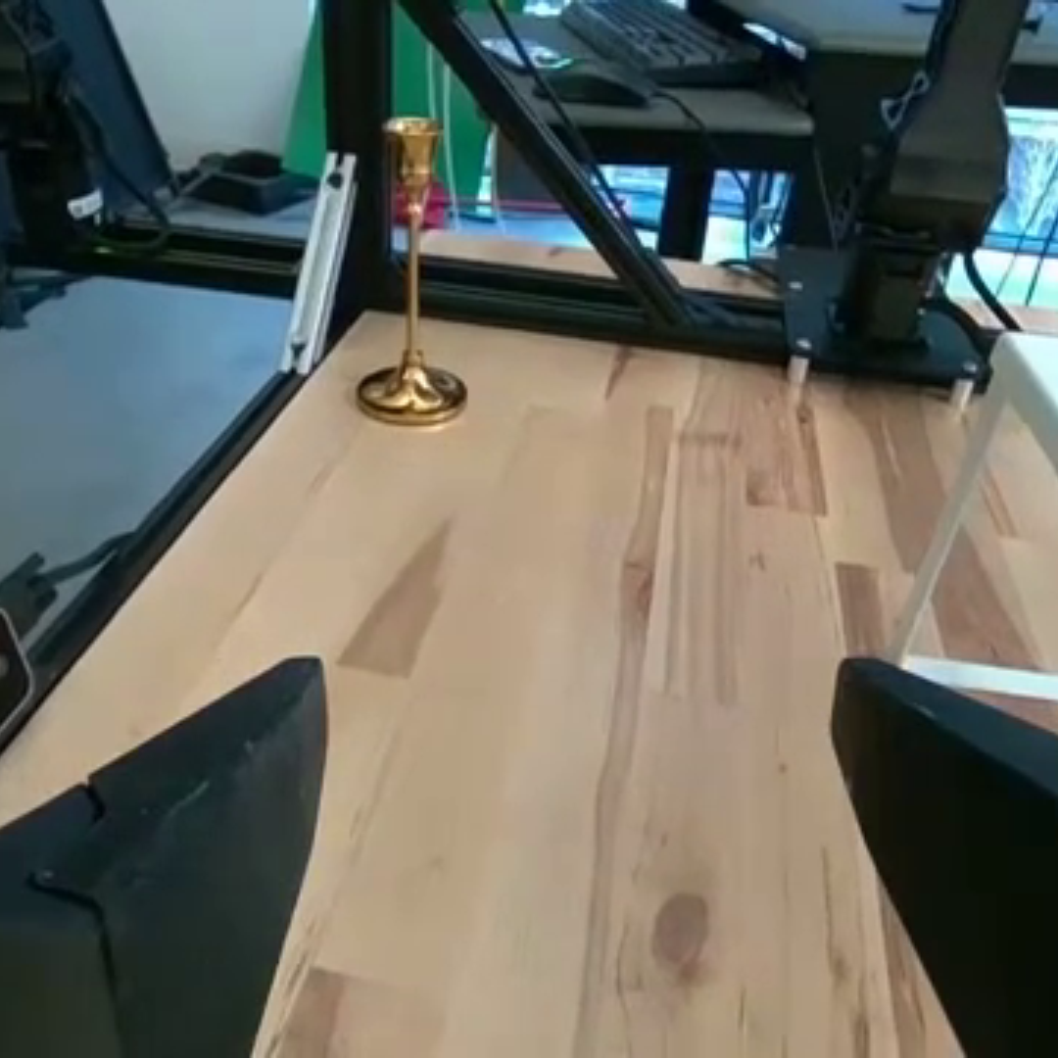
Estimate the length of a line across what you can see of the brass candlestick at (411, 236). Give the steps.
True size ≈ 16.6 cm
Endpoints: (411, 119), (411, 424)
Apparent size = 424 - 119 = 305 px
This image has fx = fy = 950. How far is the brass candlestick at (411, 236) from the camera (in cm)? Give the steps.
Depth = focal length × true size / apparent size = 950 × 16.6 / 305 = 51.7 cm
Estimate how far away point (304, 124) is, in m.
3.437
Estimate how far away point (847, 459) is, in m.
0.556
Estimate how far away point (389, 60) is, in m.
0.597
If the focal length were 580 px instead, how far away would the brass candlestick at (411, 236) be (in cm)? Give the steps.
Depth = focal length × true size / apparent size = 580 × 16.6 / 305 = 31.6 cm
